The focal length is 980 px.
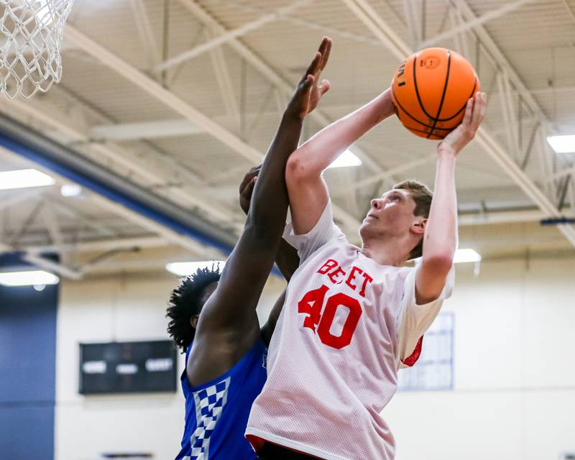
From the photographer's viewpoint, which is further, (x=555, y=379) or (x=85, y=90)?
(x=555, y=379)

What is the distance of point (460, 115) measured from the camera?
308 centimetres

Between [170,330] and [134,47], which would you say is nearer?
[170,330]

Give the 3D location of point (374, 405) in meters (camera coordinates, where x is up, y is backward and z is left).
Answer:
(-0.52, -2.92, -0.26)

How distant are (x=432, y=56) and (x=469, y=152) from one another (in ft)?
36.3

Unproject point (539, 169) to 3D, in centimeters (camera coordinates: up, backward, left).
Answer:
(89, -1462, -374)

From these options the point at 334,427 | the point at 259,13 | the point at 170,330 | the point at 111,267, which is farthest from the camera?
the point at 111,267

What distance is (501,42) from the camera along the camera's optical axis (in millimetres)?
10977

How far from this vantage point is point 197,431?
10.6 feet

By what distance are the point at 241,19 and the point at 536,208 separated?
7.26 metres

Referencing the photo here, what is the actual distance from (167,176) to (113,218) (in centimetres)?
354

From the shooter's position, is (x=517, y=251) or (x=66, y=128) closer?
(x=66, y=128)

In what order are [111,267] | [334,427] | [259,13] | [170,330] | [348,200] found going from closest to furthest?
1. [334,427]
2. [170,330]
3. [259,13]
4. [348,200]
5. [111,267]

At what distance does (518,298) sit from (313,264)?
44.0ft

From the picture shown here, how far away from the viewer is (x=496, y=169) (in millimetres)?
14570

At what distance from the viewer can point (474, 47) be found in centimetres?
1084

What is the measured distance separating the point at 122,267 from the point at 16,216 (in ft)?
8.40

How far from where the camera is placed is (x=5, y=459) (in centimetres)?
1864

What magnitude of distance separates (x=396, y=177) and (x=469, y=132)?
12.1 metres

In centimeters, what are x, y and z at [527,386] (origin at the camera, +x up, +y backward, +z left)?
(-248, -1563, -381)

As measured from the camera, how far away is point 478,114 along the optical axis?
9.97 ft

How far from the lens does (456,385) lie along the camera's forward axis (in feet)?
52.2

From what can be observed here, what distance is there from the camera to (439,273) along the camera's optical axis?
112 inches
